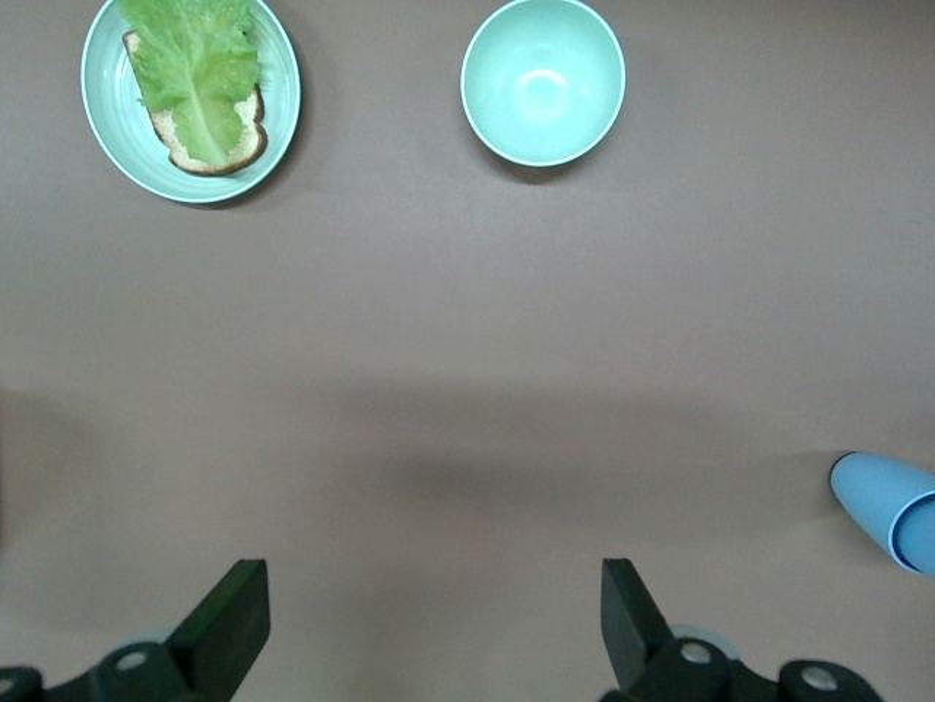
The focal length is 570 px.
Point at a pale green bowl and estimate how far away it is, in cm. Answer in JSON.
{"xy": [544, 72], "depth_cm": 49.9}
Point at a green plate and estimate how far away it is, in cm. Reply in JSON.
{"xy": [119, 117], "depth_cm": 52.1}
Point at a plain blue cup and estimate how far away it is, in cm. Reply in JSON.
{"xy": [887, 496], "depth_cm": 47.1}
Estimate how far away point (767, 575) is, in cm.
57.5
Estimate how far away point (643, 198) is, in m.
0.524
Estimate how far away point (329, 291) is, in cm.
54.9
